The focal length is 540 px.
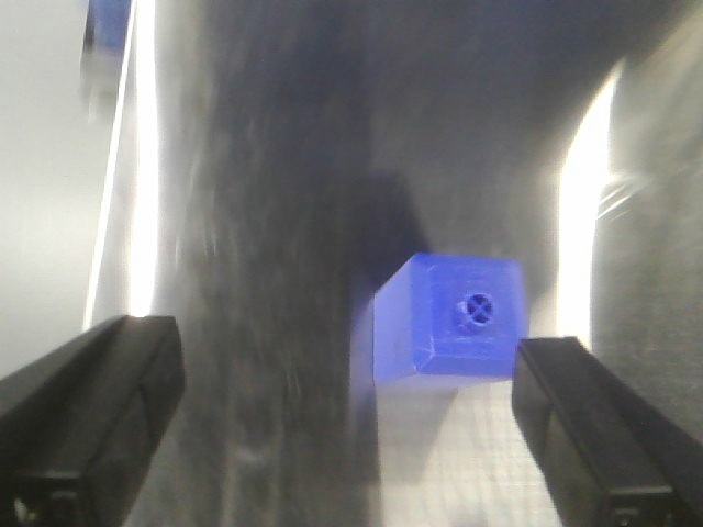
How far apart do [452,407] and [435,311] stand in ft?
0.256

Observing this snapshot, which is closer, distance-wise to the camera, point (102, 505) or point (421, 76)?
point (102, 505)

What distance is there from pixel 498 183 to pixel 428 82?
70 mm

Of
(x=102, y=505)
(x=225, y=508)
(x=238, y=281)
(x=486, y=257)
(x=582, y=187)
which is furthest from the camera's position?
(x=582, y=187)

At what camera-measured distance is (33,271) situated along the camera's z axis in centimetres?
99.5

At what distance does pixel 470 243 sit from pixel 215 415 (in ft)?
0.490

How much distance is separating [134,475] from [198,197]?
19.0 centimetres

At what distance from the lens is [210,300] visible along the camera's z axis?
0.837 ft

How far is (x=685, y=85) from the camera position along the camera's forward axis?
34.2 cm

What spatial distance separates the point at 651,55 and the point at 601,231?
136mm

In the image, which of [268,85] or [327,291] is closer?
[327,291]

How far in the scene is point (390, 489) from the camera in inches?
9.43

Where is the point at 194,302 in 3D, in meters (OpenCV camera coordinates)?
(-0.065, 0.029, 0.254)

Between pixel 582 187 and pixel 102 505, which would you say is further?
pixel 582 187

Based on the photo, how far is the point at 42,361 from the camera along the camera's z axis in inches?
3.63

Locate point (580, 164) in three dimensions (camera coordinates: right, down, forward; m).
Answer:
(0.139, -0.043, 0.308)

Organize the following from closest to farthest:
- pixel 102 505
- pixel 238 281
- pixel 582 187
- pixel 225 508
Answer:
pixel 102 505 < pixel 225 508 < pixel 238 281 < pixel 582 187

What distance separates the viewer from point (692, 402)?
0.271 meters

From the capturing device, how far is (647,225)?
302mm

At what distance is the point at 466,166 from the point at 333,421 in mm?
150

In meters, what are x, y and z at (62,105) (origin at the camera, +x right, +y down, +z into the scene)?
(-0.537, -0.265, 1.085)

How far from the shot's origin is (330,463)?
0.241 metres

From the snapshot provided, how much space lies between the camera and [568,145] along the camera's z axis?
31.1 cm
